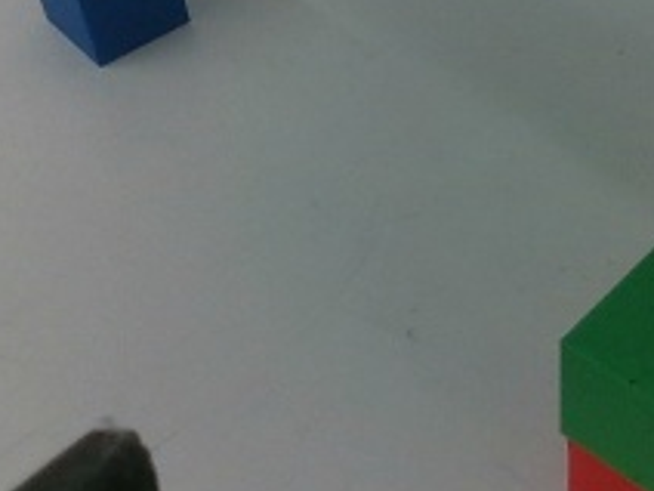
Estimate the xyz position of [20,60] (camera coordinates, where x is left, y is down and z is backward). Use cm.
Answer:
(14.3, -8.8, -68.1)

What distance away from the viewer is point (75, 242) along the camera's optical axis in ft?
1.979

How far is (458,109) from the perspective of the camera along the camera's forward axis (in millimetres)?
624

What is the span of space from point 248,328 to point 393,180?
93 millimetres

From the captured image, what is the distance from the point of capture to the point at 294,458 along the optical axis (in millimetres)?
523

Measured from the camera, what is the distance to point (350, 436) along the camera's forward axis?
52.5 cm

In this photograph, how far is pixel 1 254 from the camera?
1.985 feet

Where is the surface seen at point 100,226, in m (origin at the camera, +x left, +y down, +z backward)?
(0.094, -0.008, -0.606)

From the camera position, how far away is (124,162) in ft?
2.065

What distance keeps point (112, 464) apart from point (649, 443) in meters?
0.328

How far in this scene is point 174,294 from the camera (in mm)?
578

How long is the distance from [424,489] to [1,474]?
0.508ft

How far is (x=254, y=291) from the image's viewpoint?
0.574 m

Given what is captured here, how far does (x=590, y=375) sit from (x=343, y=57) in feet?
0.920

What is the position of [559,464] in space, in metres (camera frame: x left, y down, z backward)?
(-0.084, 0.080, -0.505)

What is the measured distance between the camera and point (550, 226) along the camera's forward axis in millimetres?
575

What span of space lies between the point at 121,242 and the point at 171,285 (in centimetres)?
3.3
